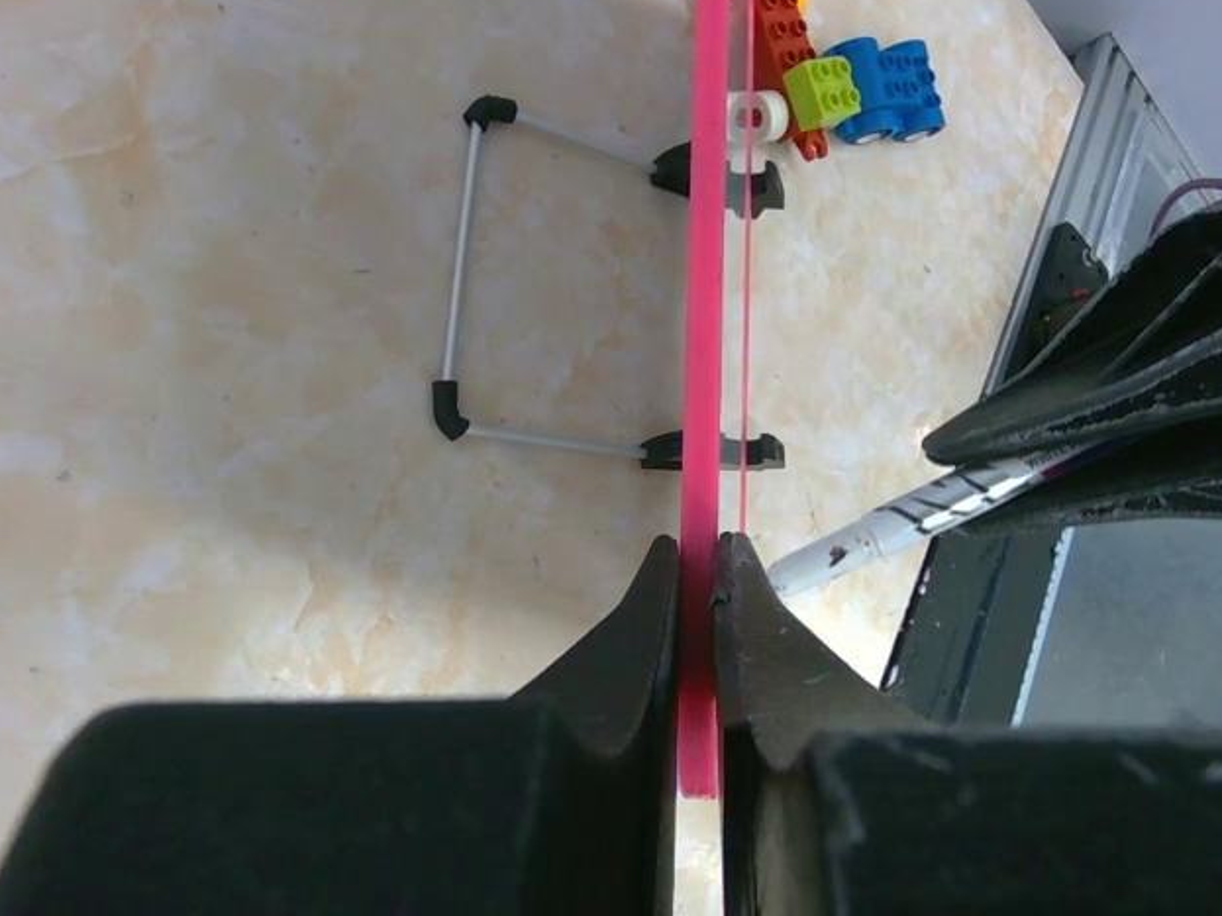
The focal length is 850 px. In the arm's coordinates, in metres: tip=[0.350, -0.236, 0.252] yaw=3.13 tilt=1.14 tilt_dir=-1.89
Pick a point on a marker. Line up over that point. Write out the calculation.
Marker: at (967, 493)
Going straight down, the gripper lands at: (383, 575)
Gap right in the picture ~ 0.055 m
Gap up in the picture ~ 0.014 m
Picture right, in the arm's axes = (cos(yaw), sin(yaw)) = (cos(3.13), sin(3.13)) = (-1.000, 0.012)
Picture up, in the arm's axes = (-sin(yaw), cos(yaw)) = (-0.012, -1.000)
Move = gap right * picture right + gap up * picture up = 0.055 * (-1.000, 0.012) + 0.014 * (-0.012, -1.000) = (-0.055, -0.013) m
New position = tip + move = (0.350, -0.236) + (-0.055, -0.013) = (0.295, -0.249) m
Distance to move = sqrt((-0.055)**2 + (-0.013)**2) = 0.057 m
Lined up before moving (within 0.02 m)? 0.057 >= 0.02, so no
